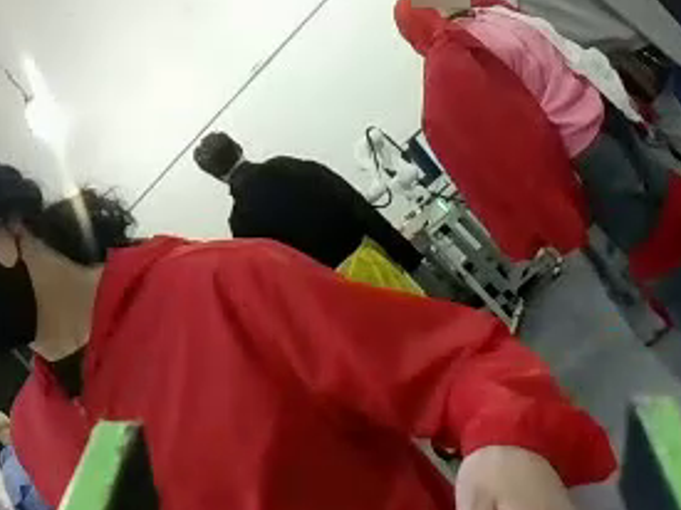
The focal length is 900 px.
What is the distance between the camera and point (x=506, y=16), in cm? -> Somewhere near 250 centimeters.
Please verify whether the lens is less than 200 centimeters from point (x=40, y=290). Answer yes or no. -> Yes.
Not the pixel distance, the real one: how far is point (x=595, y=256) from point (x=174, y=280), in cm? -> My estimate is 287 centimeters.
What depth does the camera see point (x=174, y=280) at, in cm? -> Approximately 83 centimeters.
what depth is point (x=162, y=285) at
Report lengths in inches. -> Roughly 33 inches.
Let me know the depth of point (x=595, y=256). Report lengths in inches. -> I'd estimate 136 inches.
